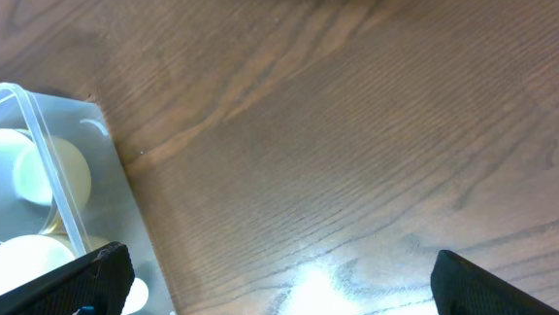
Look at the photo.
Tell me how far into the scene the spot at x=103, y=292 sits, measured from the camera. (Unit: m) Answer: About 0.084 m
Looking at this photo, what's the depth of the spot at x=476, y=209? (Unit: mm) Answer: About 275 mm
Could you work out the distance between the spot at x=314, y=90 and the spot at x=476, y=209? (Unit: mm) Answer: About 178 mm
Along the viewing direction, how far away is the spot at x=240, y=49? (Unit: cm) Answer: About 31.2 cm
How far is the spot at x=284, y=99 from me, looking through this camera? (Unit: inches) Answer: About 12.0 in
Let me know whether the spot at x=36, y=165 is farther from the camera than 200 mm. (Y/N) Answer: Y
